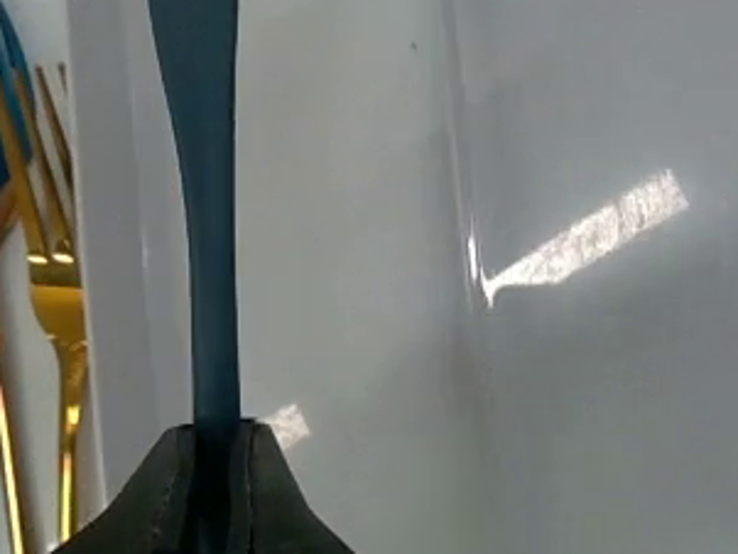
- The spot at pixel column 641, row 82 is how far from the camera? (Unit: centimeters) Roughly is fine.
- 22 centimeters.
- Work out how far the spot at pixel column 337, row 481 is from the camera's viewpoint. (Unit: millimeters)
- 224 millimeters.
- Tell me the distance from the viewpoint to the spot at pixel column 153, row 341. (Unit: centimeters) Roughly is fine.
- 23 centimeters.
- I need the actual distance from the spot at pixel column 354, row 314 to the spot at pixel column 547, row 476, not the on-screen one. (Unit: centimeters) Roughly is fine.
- 6 centimeters.
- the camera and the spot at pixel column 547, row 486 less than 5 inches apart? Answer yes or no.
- No.
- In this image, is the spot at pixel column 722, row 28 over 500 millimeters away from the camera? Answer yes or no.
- No.
